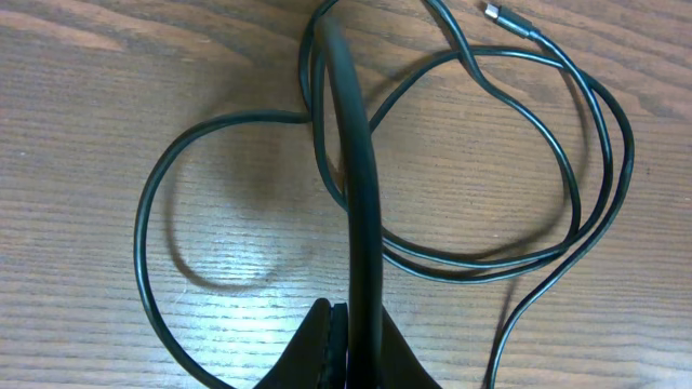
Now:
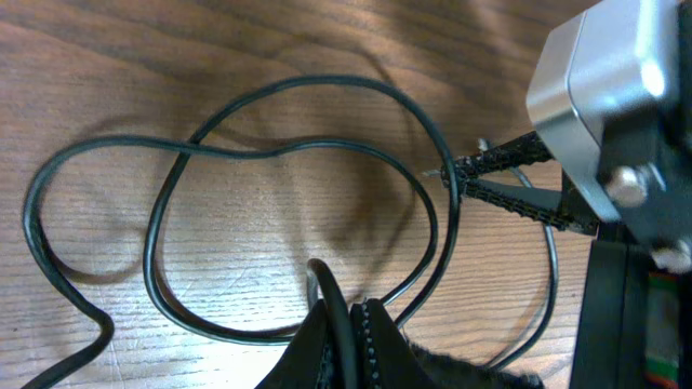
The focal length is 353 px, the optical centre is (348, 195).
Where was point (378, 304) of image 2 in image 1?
on the gripper
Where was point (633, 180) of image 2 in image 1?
out of view
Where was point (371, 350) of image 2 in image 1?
on the gripper
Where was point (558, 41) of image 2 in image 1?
out of view
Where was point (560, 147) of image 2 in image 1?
moved
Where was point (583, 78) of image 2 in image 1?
out of view
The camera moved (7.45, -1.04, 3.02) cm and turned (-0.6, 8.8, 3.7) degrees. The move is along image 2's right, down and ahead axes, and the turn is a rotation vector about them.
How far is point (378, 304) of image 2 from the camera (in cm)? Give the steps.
In image 1: it moves with the camera, so can't triangulate
Estimated depth ≈ 8.9 cm
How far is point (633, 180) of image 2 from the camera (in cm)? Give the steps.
In image 1: out of view, so can't triangulate
Estimated depth ≈ 6.2 cm
